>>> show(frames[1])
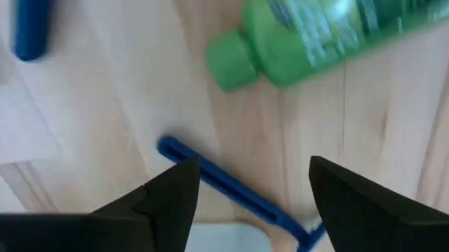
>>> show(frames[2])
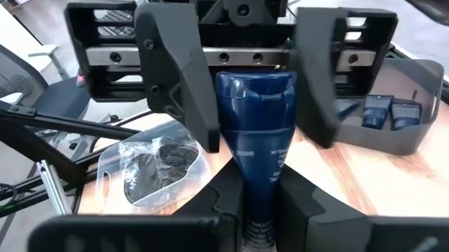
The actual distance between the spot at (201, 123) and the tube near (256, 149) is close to 0.9 in.
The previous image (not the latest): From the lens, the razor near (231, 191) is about 5.8 in away.
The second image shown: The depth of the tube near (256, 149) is 3.1 in.
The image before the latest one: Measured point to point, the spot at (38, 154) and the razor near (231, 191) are 4.5 in apart.
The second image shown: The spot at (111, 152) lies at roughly 20.4 in from the camera.
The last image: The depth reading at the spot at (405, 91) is 15.1 in.
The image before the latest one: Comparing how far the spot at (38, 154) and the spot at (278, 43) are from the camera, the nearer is the spot at (278, 43).
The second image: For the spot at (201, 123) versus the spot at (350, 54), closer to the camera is the spot at (201, 123).
